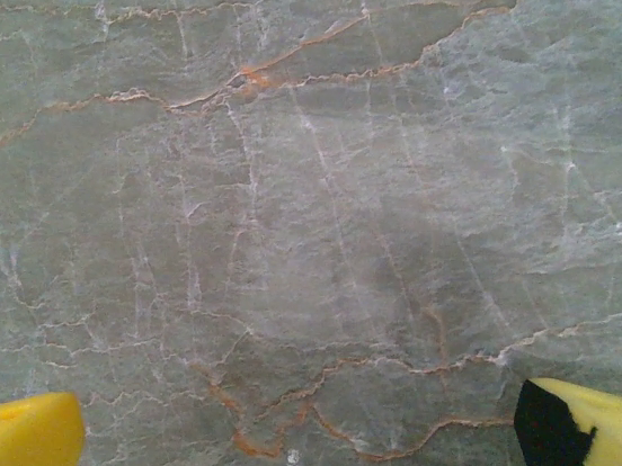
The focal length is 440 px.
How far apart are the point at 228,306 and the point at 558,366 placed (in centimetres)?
8.2

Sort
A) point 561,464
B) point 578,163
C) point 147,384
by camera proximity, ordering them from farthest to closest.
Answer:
point 147,384, point 578,163, point 561,464

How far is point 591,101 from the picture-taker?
0.344 ft

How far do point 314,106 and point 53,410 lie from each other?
0.308ft

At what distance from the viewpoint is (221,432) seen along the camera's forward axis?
0.391ft

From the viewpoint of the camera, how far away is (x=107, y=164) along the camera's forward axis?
0.137 m

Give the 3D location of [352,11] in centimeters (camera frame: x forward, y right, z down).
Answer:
(12.1, 1.1, -6.0)

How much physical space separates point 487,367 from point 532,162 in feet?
0.162

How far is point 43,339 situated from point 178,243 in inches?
2.23

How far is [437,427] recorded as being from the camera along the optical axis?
106mm

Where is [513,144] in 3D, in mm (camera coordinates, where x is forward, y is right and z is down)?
(108, 48, -21)

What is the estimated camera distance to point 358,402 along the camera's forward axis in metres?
0.111

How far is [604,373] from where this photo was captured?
9.9 cm

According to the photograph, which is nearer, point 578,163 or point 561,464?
point 561,464

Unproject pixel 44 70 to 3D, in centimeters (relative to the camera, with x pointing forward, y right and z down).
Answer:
(14.7, -9.1, -5.6)

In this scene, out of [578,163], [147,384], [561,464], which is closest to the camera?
[561,464]

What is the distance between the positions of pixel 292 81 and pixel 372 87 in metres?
0.022

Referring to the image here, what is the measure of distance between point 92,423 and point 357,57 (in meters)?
0.131

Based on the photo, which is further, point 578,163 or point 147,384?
point 147,384

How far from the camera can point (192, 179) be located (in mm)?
129

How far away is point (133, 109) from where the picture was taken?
0.446 feet

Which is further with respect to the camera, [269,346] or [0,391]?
[0,391]

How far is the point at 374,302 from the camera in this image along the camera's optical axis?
0.112m
